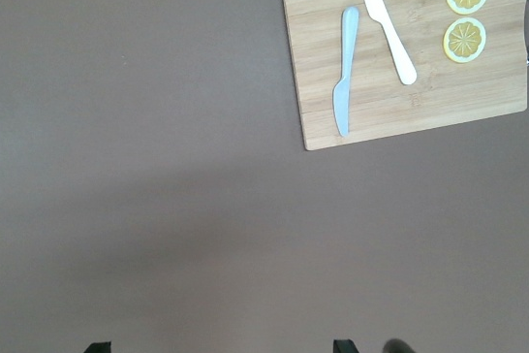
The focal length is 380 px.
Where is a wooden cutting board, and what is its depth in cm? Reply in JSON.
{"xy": [451, 92], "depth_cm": 54.6}
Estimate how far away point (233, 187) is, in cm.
58.6
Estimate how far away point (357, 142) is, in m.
0.570
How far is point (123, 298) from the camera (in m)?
0.630
